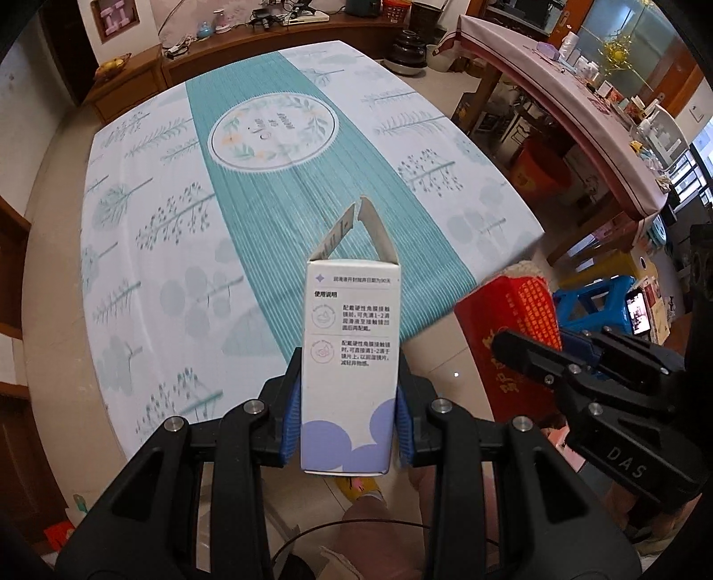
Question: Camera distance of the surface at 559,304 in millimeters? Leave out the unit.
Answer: 1057

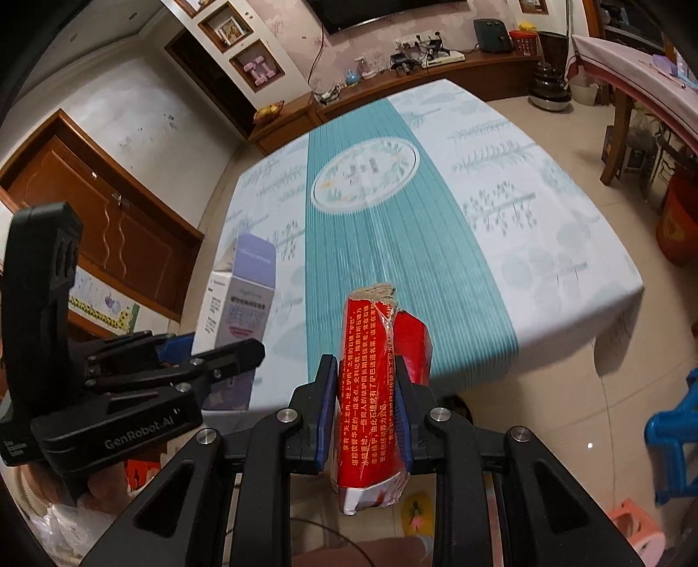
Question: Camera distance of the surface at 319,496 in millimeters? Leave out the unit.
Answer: 808

